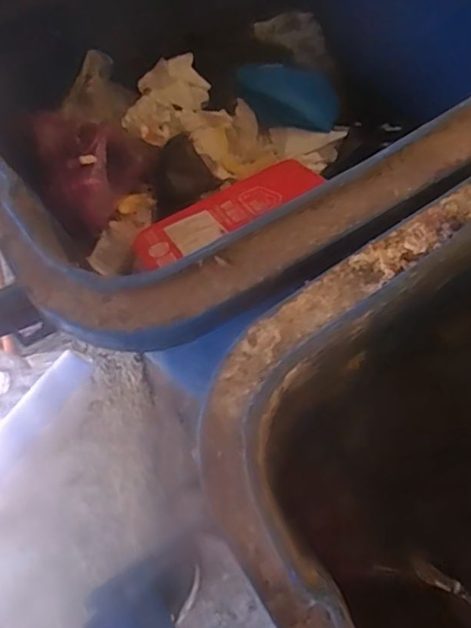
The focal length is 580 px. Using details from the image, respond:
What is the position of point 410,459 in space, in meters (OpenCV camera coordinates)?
(0.227, 0.189, 0.769)

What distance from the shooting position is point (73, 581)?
1.12 metres

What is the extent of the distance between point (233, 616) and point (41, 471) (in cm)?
47.5

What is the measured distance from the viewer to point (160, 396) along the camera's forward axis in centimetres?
127.1

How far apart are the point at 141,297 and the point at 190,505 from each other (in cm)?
89.6

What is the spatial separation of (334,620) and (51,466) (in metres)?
1.01

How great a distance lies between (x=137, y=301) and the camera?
1.174ft

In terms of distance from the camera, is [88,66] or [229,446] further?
[88,66]

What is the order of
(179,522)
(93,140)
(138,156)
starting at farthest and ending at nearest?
(179,522) → (138,156) → (93,140)

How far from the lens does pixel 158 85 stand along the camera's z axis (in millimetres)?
839

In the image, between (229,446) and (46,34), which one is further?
(46,34)

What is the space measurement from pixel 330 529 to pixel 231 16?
761 millimetres

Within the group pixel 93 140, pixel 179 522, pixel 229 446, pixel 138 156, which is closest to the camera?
pixel 229 446

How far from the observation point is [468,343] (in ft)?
2.43

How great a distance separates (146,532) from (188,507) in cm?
9.2

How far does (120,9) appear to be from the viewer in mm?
795

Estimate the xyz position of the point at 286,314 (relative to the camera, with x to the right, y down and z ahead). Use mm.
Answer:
(31, 0, 353)

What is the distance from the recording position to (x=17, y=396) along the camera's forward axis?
86.1cm

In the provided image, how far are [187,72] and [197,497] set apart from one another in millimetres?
793

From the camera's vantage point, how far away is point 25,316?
15.02 inches

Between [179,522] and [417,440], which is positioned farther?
[179,522]

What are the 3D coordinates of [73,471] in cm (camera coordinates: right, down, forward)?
(-32.9, 31.9, 120.5)

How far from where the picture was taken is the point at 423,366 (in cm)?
77.7
